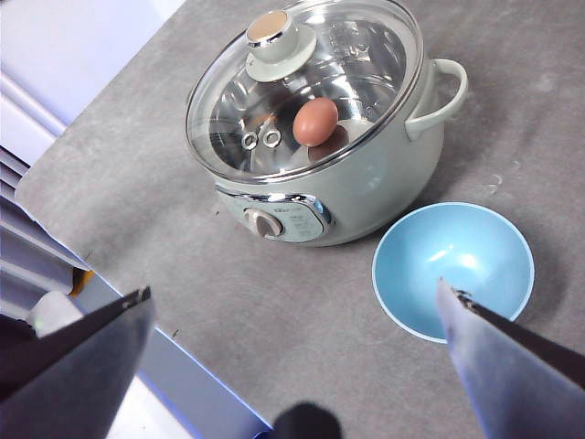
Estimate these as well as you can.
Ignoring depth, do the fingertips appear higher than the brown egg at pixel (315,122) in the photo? no
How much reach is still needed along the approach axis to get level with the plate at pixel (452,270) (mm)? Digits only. 210
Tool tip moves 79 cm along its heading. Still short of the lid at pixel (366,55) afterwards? no
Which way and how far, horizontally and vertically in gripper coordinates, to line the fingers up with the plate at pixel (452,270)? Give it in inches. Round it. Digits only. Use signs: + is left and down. -5, 4
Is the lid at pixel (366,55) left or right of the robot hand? right
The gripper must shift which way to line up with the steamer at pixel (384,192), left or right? right
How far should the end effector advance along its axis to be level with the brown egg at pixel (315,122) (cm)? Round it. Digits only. 32
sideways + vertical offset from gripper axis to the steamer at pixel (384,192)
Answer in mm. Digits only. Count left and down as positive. -75, 38
